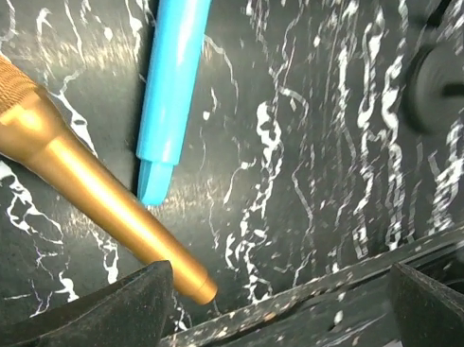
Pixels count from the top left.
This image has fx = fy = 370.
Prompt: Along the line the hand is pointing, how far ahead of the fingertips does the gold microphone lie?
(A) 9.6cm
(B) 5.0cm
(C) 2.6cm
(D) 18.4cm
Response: (A) 9.6cm

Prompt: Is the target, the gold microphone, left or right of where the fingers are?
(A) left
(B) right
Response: (A) left

